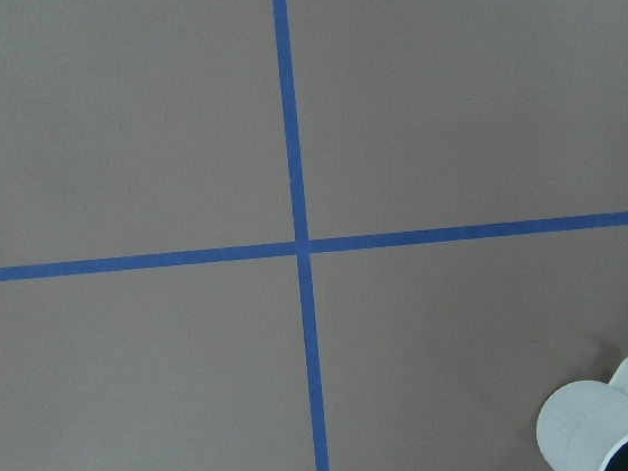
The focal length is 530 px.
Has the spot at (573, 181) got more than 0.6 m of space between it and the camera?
Nope.
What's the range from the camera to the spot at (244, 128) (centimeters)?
39.1 cm.
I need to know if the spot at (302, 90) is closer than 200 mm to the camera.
Nope.
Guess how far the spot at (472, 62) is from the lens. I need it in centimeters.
38.6 cm.
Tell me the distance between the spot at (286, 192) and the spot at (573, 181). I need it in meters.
0.213 m.
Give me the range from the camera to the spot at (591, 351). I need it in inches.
15.2 in.
